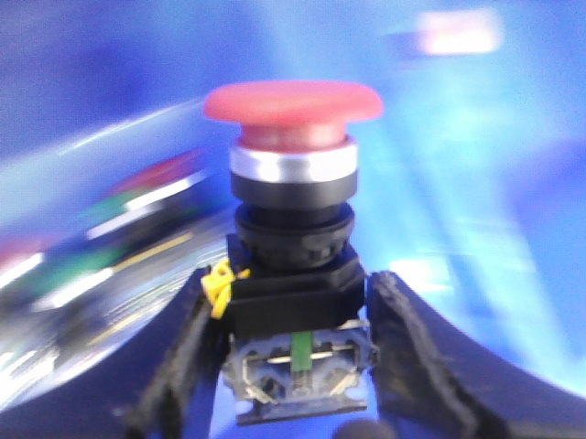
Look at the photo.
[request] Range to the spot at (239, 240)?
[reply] 4 in, roughly.
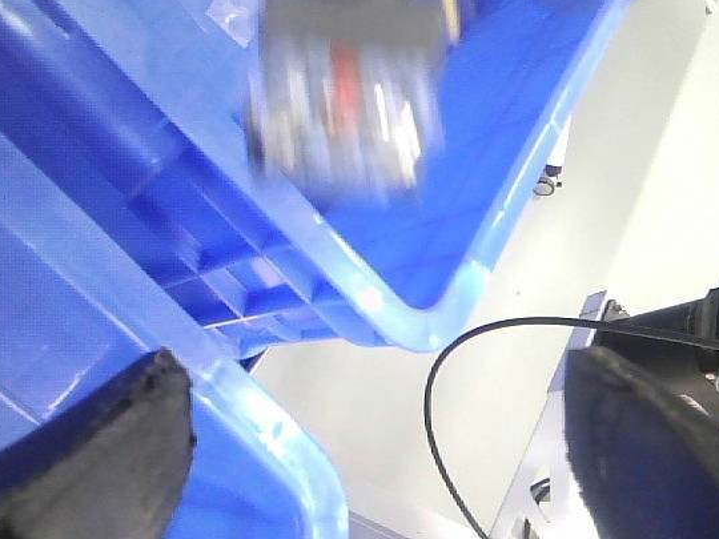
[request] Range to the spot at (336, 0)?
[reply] 5 in, roughly.
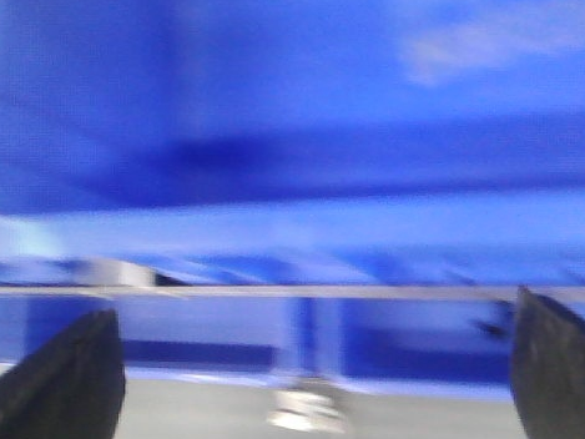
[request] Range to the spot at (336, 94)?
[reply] 15 in, roughly.
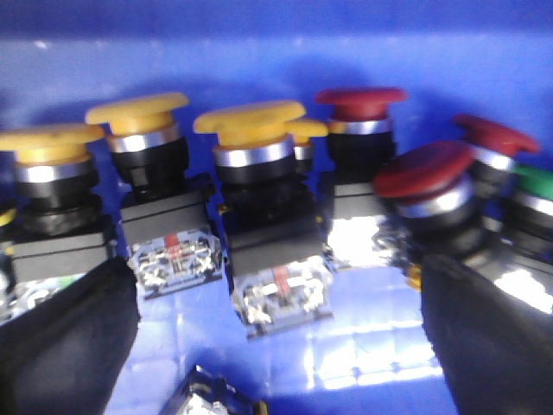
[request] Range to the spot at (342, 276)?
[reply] 8 in, roughly.
